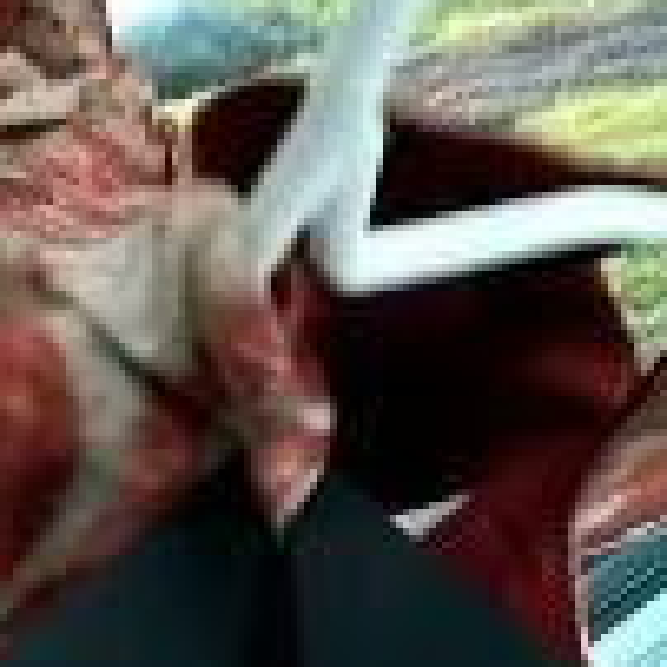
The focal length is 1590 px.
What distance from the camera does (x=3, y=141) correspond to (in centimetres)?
56.3

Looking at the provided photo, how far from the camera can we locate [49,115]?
573 millimetres

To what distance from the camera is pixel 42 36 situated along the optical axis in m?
0.605

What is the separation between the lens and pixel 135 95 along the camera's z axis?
597 mm

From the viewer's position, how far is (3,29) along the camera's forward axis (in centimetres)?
59.1
